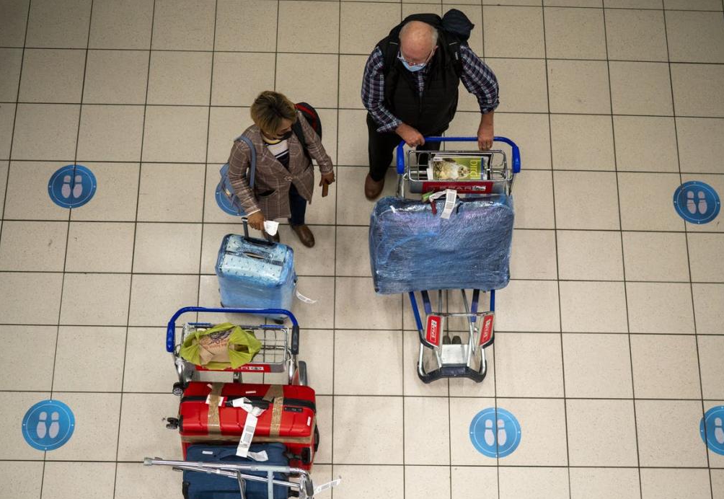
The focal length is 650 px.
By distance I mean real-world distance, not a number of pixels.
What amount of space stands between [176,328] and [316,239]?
45.5 inches

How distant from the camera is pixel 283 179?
374 centimetres

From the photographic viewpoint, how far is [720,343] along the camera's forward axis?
4.39m

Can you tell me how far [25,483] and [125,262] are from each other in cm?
152

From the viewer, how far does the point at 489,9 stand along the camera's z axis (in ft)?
17.0

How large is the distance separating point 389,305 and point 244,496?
161 cm

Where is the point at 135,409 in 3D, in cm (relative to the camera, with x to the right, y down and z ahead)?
(-147, 104, 424)

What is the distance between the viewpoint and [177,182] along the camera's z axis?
15.5 feet

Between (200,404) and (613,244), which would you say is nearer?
(200,404)

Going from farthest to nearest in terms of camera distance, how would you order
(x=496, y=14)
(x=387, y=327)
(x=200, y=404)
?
1. (x=496, y=14)
2. (x=387, y=327)
3. (x=200, y=404)

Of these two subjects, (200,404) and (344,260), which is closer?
(200,404)

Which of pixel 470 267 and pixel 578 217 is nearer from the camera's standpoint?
pixel 470 267

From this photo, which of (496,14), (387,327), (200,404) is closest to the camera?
(200,404)

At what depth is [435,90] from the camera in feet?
11.8

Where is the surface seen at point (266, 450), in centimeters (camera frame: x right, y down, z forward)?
(-51, 108, 350)

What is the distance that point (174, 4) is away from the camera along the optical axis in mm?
5190

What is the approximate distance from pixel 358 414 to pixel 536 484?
1.21 m

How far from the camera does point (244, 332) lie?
11.5 feet

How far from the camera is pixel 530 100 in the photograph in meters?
4.96

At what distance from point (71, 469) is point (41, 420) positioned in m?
0.38

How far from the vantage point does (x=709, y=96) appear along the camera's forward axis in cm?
497

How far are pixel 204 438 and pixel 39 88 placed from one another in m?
3.07

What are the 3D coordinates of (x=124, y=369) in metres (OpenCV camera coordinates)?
(-1.56, 0.79, 4.32)
